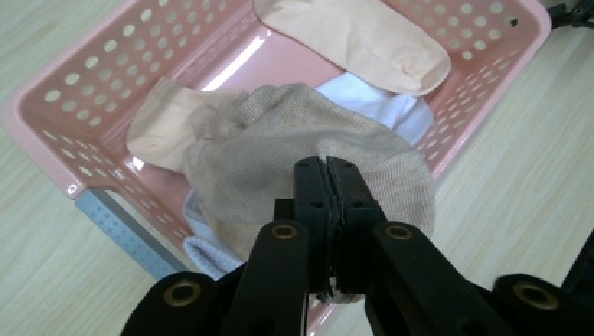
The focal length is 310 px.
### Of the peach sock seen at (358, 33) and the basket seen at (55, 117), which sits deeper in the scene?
peach sock

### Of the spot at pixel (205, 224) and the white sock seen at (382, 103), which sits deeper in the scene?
white sock seen at (382, 103)

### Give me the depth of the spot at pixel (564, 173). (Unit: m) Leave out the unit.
0.299

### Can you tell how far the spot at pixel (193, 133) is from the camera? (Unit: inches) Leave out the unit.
9.5

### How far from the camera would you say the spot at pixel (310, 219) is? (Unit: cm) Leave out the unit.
8.2

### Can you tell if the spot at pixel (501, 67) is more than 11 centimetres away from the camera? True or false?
true

